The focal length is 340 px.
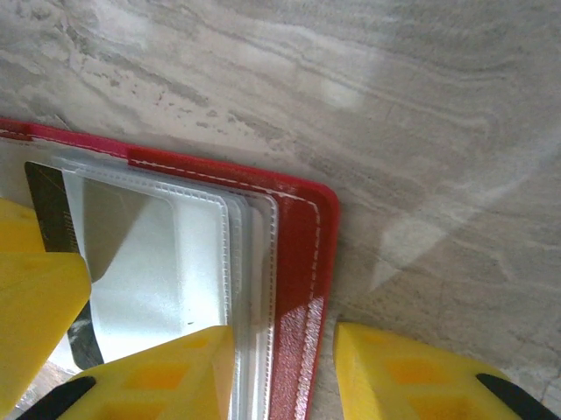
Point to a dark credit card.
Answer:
(46, 203)

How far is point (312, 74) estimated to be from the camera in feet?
0.227

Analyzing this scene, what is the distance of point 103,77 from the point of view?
3.54 inches

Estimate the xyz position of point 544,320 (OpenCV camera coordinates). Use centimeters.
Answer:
(5.5, 2.3, 7.0)

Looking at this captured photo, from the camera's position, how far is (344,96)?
0.069 metres

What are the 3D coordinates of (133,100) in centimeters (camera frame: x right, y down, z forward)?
(-3.9, -2.9, 8.9)

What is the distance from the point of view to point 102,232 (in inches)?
3.95

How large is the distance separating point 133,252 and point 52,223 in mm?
33

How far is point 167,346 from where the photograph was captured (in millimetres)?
77

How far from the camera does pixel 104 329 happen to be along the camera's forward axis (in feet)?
0.385

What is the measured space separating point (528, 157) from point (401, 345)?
4.5 centimetres

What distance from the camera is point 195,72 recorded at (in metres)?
0.079

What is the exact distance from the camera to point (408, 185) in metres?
0.070

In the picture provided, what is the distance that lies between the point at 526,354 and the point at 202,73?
0.316 ft

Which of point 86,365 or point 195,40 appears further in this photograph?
point 86,365

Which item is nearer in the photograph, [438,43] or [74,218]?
[438,43]

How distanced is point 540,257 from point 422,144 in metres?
0.032

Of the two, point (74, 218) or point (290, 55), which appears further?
point (74, 218)
